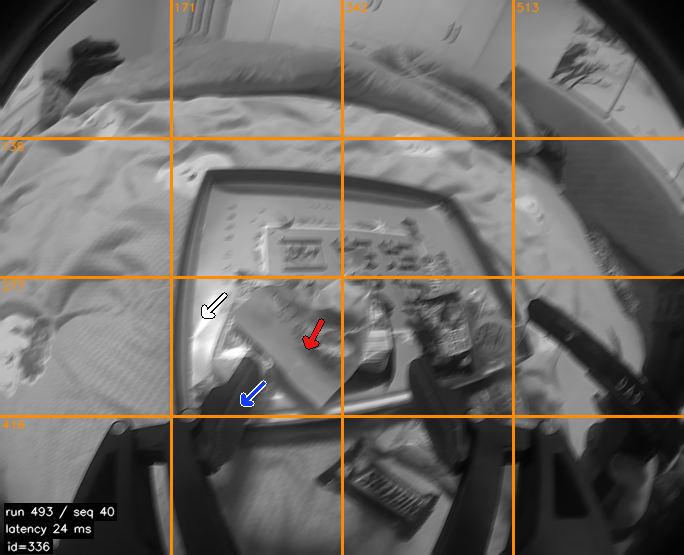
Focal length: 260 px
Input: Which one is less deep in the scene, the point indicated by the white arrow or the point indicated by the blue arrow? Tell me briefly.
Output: Pretty sure it's the point indicated by the blue arrow.
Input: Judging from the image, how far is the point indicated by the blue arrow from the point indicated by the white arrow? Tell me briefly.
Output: They're about 104 mm apart.
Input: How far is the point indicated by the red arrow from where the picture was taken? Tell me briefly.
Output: Its depth is about 157 mm.
